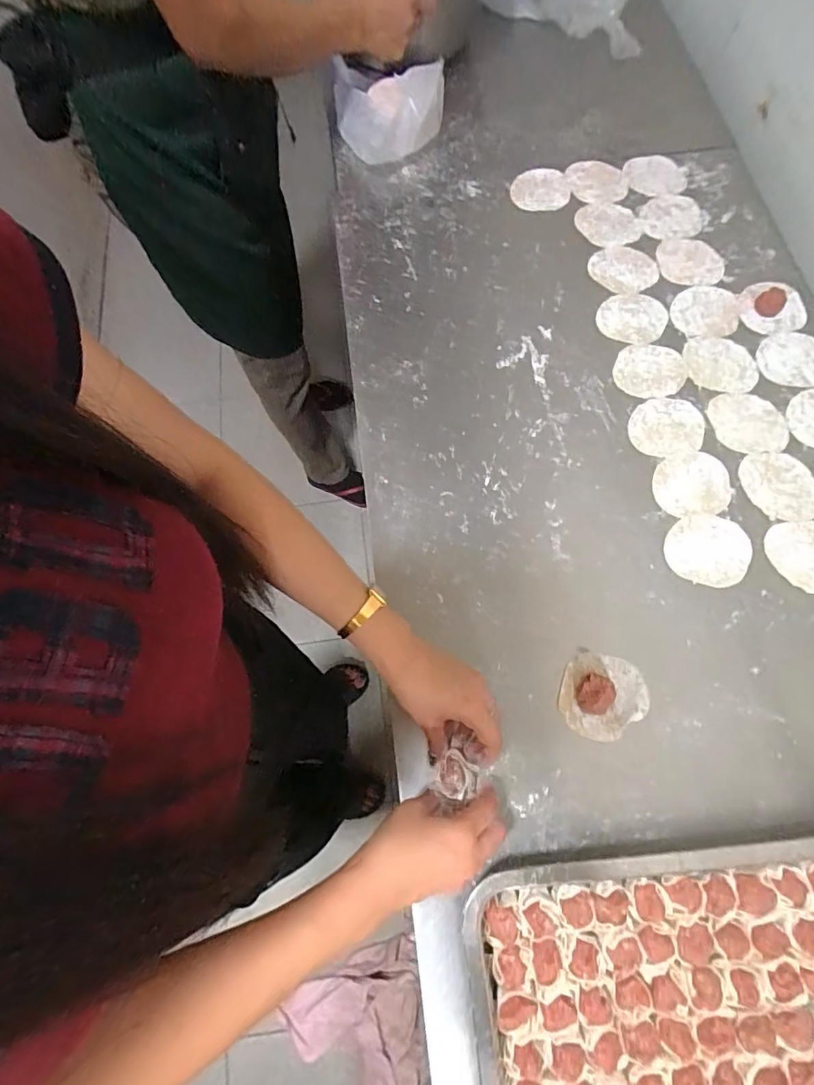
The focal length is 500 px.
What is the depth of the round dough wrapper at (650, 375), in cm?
61.9
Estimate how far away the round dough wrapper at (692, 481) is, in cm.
56.4
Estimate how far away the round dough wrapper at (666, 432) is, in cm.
59.0
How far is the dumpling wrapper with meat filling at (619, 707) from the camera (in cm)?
48.0
